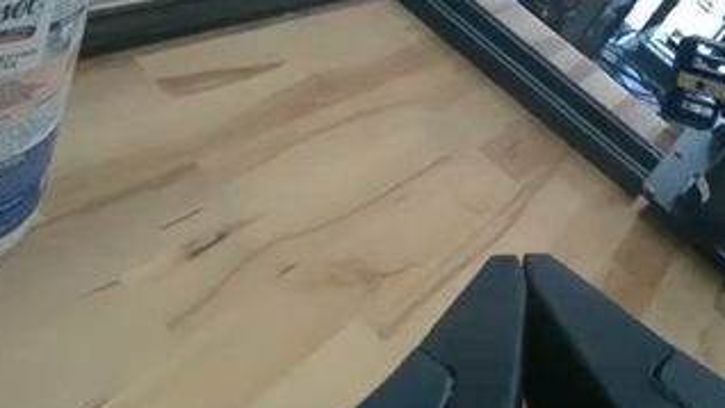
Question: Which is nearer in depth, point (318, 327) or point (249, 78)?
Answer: Point (318, 327)

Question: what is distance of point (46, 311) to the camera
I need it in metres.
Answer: 0.345 m

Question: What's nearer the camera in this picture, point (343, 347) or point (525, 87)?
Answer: Point (343, 347)

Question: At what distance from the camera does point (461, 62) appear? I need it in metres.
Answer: 0.670 m

